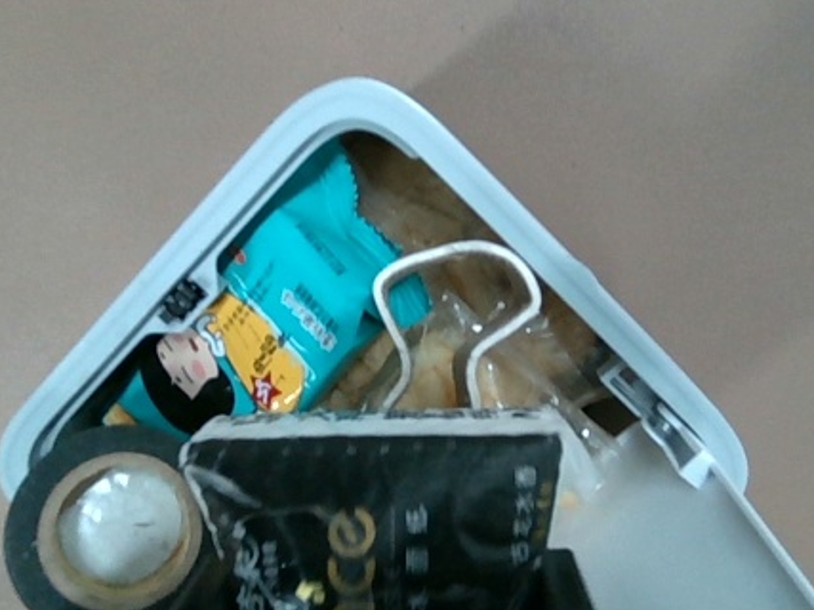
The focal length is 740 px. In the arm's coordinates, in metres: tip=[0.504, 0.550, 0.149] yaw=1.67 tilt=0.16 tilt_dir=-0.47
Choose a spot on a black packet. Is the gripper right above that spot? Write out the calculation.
Black packet: at (382, 565)
Spot straight below the gripper: (392, 580)
Offset right in the image ≈ 0.003 m
Offset up in the image ≈ 0.022 m
Image right, in the arm's axes = (cos(yaw), sin(yaw)) = (cos(1.67), sin(1.67)) = (-0.099, 0.995)
Image up, in the arm's axes = (-sin(yaw), cos(yaw)) = (-0.995, -0.099)
Move = offset right * image right + offset up * image up = 0.003 * (-0.099, 0.995) + 0.022 * (-0.995, -0.099) = (-0.022, 0.001) m
Goal = tip + move = (0.504, 0.550) + (-0.022, 0.001) = (0.482, 0.551) m
Distance to move = sqrt((-0.022)^2 + 0.001^2) = 0.022 m
Lined up (within 0.02 m)? 0.022 >= 0.02, so no
